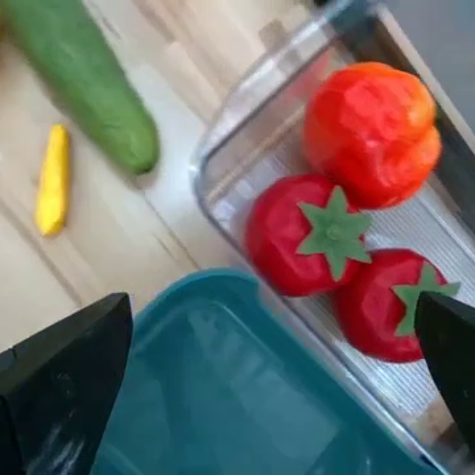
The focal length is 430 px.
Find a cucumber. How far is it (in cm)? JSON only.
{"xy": [52, 27], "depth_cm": 22.9}
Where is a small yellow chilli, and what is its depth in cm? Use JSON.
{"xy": [52, 199], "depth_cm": 24.8}
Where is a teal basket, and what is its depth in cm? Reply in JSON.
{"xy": [234, 407], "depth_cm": 27.0}
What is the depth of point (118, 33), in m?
0.272
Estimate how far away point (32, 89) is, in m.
0.261
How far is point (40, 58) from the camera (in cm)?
23.2
